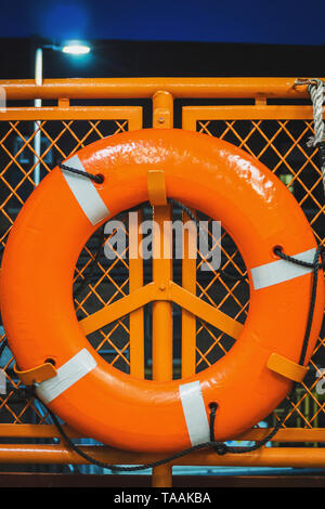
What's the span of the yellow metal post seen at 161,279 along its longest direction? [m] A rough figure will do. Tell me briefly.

Estimated 0.9 metres.

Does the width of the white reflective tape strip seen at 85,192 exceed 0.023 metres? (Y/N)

Y

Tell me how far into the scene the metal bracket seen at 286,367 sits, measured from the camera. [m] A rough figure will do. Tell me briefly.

Around 1.2 metres.

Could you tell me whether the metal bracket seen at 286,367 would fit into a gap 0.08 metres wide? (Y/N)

Y

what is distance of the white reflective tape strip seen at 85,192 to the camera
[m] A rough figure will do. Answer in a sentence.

That's 1.2 metres.

